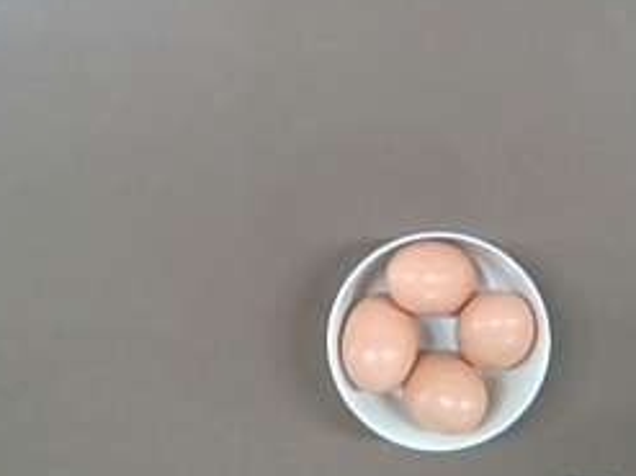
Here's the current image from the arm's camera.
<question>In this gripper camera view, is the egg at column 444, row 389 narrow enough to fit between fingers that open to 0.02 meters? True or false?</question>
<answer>false</answer>
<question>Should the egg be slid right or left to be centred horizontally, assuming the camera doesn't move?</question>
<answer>left</answer>
